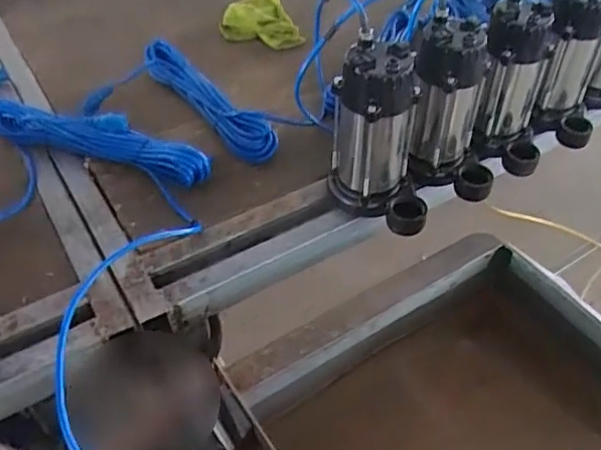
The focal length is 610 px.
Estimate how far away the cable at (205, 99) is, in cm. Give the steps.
Opposite edges: (147, 46), (273, 156)
Physical span ~ 28.1 cm
Span in the image = sqrt((273 - 147)**2 + (156 - 46)**2) = 167 px
Distance from the camera = focal length * physical span / span in the image = 610 * 28.1 / 167 = 102.6 cm
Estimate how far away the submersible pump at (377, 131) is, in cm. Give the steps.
Opposite edges: (373, 29), (387, 224)
Physical span ~ 26.2 cm
Span in the image = sqrt((387 - 373)**2 + (224 - 29)**2) = 196 px
Distance from the camera = focal length * physical span / span in the image = 610 * 26.2 / 196 = 81.5 cm
